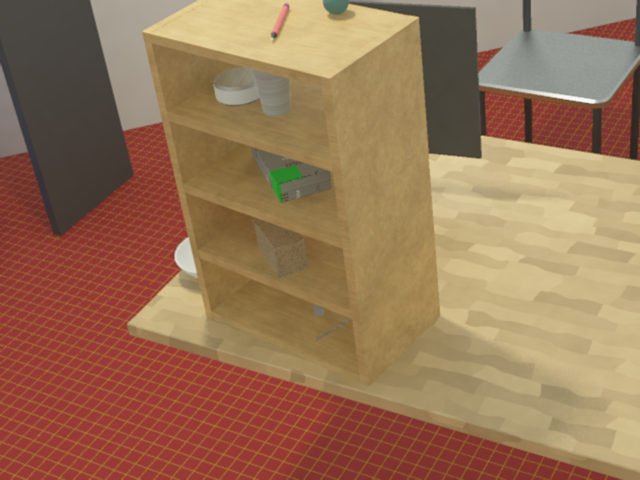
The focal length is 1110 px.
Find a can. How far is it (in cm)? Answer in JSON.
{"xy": [236, 87], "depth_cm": 185.5}
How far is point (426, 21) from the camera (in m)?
2.178
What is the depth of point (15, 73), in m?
3.531
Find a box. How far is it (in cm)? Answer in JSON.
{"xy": [281, 247], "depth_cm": 191.9}
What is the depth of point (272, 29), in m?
1.760
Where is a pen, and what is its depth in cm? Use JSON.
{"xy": [280, 21], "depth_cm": 175.8}
